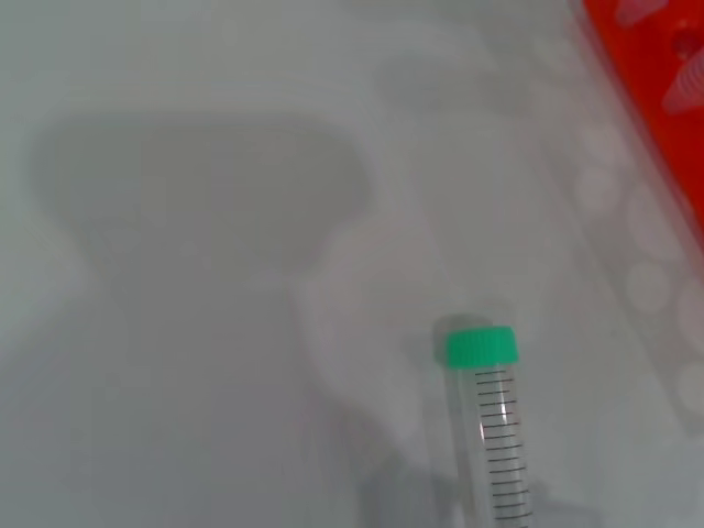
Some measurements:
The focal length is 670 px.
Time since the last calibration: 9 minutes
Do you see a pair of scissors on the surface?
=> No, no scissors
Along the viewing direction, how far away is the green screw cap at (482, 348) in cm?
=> approx. 20.1 centimeters
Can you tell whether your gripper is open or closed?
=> No, my gripper isn't visible in this view, so I can't tell.
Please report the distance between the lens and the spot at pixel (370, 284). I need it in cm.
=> approx. 21.9 centimeters
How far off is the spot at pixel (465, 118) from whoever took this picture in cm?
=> approx. 23.8 centimeters
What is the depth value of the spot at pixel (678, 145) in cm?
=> approx. 23.4 centimeters
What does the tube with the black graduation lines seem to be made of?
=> Clear plastic
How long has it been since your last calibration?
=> It has been 9 minutes since my last calibration.
